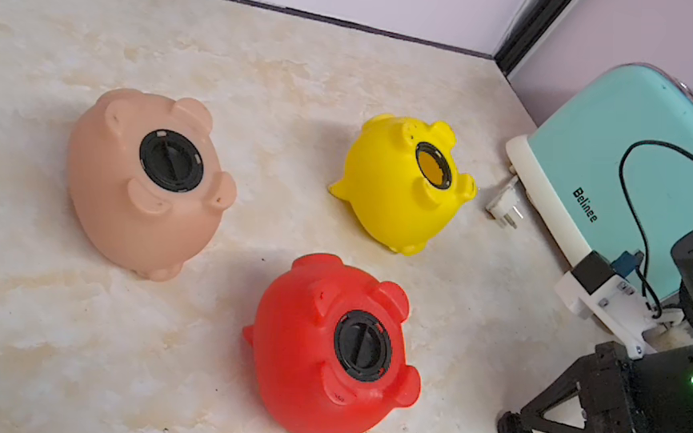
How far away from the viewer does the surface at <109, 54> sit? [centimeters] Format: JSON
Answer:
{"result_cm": 50.9}
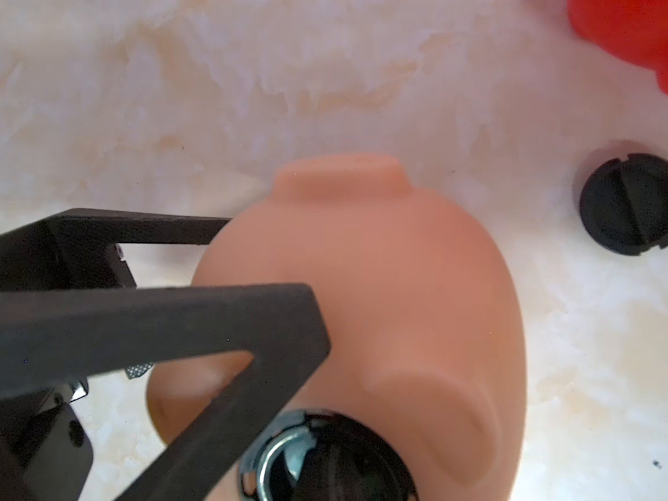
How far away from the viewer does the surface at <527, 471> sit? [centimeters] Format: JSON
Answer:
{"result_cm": 16.7}
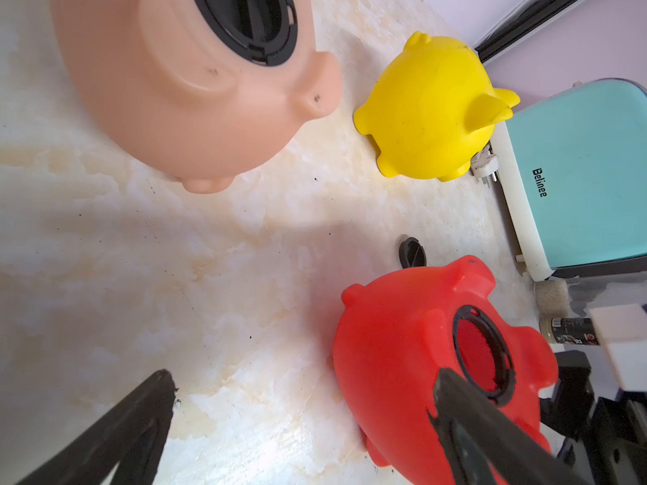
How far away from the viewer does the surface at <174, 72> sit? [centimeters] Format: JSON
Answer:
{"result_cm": 7.5}
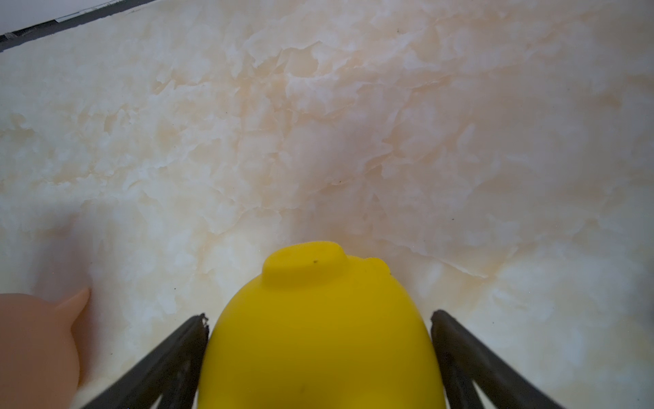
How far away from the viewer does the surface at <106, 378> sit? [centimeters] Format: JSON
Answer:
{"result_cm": 19.4}
